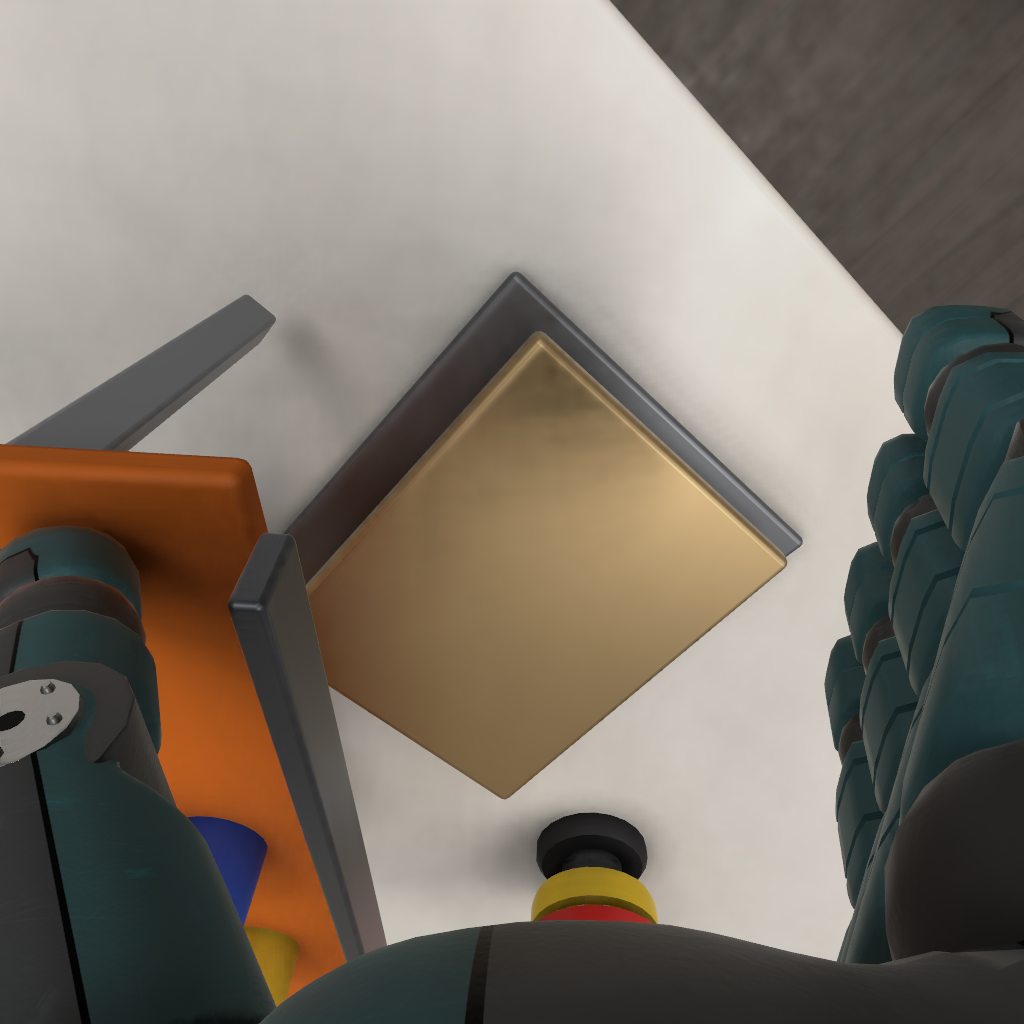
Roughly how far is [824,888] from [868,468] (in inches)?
12.98

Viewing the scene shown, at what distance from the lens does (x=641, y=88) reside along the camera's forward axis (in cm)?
28.6

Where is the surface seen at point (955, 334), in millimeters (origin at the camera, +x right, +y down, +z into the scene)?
(80, -32, 133)

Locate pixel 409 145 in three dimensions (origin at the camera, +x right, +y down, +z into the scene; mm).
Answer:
(-42, -150, 300)

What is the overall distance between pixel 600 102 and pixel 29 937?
30.7 cm

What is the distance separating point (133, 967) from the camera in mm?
76

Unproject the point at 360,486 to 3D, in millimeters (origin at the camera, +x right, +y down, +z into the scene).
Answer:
(-77, -13, 372)

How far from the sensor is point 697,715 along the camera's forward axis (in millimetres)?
444

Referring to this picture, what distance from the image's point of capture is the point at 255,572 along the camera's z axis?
147 mm

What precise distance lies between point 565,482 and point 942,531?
0.661 ft

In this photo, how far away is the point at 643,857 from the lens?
49.4cm

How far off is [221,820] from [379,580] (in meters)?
0.119

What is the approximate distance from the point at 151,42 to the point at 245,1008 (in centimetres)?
33.5

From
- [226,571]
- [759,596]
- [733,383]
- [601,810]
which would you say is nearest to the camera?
[226,571]

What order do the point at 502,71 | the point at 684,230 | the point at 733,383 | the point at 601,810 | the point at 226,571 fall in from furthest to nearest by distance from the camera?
the point at 601,810 > the point at 733,383 > the point at 684,230 > the point at 502,71 > the point at 226,571

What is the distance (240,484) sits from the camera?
16.2 cm

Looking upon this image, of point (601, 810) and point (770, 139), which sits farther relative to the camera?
point (770, 139)

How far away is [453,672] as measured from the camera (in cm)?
36.3

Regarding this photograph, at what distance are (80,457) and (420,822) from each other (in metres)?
0.412

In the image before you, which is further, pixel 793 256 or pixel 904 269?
pixel 904 269

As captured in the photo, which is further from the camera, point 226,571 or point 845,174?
point 845,174

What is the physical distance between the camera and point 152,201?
317mm

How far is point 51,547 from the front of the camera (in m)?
0.155
